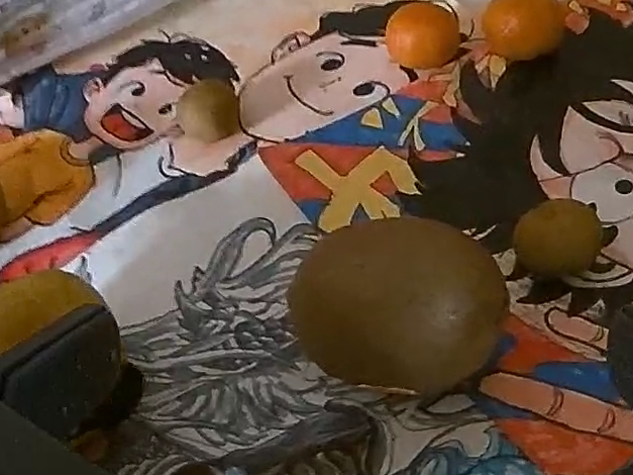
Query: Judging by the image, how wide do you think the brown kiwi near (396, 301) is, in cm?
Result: 6.2 centimetres.
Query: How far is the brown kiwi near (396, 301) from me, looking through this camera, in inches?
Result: 8.0 inches.
